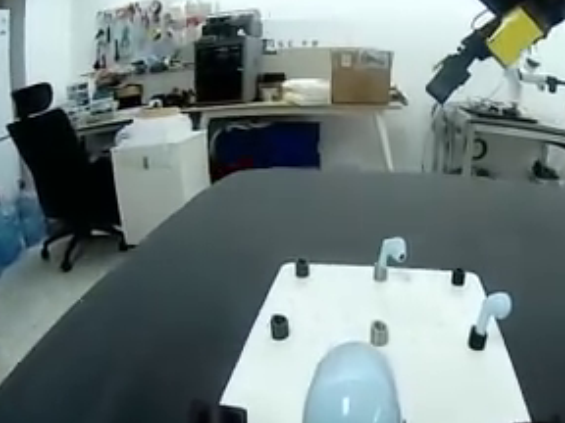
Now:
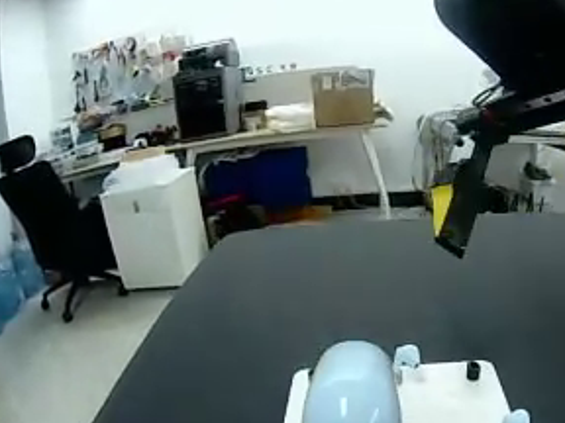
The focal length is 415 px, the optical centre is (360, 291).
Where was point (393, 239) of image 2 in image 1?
[394, 187]
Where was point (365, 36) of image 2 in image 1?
[389, 20]
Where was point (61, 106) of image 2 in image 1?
[81, 62]
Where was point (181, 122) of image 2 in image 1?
[198, 86]
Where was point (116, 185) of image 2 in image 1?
[128, 139]
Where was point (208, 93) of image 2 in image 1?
[229, 60]
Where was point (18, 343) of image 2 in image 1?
[14, 289]
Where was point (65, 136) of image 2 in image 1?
[82, 91]
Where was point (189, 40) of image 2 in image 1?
[214, 7]
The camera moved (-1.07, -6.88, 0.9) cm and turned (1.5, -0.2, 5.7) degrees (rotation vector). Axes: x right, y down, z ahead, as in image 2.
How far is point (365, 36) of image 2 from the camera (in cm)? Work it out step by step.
In image 1: (389, 20)
Lens distortion: too large to triangulate
Depth ≈ 255.6 cm
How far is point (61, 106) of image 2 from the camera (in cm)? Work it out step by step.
In image 1: (81, 62)
Lens distortion: too large to triangulate
Depth ≈ 266.0 cm
